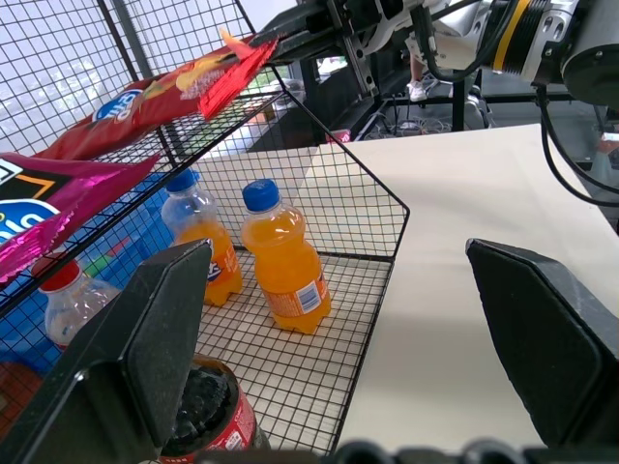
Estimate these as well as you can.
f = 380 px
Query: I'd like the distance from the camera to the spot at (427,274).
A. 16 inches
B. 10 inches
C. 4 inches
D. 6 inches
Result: A
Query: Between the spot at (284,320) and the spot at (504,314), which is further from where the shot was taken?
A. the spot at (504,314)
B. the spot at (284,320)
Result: B
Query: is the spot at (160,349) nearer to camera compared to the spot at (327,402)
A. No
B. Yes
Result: B
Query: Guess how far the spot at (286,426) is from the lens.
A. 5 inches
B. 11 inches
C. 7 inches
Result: B
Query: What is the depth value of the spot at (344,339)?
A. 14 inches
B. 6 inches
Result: A
